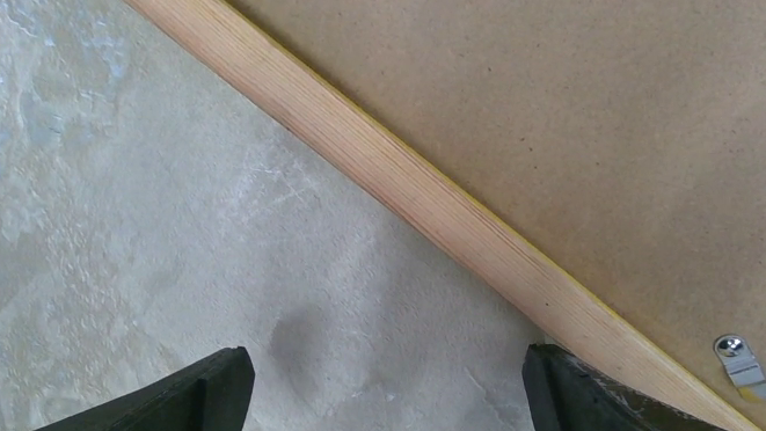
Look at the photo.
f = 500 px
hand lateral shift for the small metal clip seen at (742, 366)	9.6 centimetres right.
